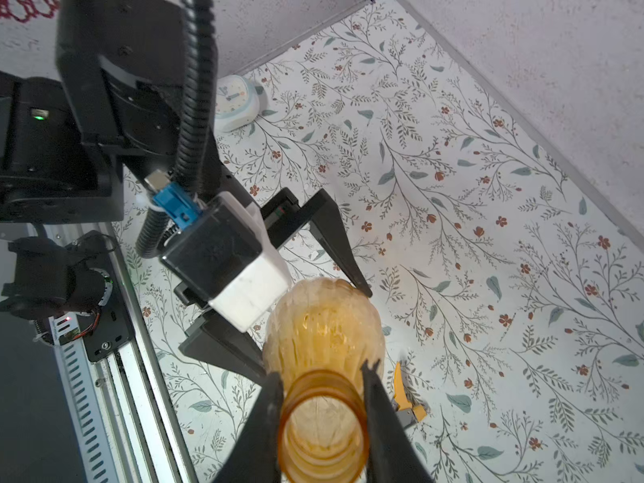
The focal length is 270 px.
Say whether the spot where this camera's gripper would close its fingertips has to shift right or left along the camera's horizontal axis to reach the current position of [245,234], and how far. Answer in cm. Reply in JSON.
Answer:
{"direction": "left", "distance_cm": 3.1}

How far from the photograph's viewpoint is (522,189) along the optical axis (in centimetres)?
44.4

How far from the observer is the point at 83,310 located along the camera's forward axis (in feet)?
1.376

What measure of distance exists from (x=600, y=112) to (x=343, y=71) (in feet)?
1.392

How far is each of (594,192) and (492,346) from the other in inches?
11.80

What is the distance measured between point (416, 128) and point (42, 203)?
19.88 inches

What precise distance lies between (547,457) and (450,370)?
14.3cm

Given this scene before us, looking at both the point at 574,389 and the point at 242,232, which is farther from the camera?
the point at 574,389

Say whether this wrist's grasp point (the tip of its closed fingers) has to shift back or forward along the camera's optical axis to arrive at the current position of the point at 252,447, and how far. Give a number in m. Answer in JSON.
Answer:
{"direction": "back", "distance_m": 0.036}

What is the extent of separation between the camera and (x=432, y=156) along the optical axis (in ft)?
1.554

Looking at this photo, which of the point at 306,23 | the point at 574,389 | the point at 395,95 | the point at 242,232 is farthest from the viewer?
the point at 306,23

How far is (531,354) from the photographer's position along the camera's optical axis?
379mm

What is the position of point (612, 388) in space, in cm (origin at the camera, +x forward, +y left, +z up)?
(36.1, -38.7, -18.2)

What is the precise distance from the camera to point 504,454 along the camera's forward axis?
353 millimetres

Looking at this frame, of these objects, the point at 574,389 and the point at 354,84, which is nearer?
the point at 574,389

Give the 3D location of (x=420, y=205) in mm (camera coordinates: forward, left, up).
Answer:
(451, -166, 57)

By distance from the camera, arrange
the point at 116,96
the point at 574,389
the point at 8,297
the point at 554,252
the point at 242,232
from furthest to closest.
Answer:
the point at 554,252
the point at 574,389
the point at 8,297
the point at 116,96
the point at 242,232

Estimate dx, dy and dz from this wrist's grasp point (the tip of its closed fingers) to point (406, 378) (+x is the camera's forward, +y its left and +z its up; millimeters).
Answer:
(289, -119, -131)

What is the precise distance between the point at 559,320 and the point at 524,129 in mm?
303

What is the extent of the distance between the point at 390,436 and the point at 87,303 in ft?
1.671

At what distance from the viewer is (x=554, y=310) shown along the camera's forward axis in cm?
39.1

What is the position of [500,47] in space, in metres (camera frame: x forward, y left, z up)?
(0.476, -0.320, 0.324)

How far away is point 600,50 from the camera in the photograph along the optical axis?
1.194ft

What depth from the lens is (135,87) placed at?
0.408 ft

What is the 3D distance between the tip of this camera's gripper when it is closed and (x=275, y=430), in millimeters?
34

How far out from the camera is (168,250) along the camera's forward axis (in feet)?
0.340

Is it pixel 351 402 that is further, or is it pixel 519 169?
pixel 519 169
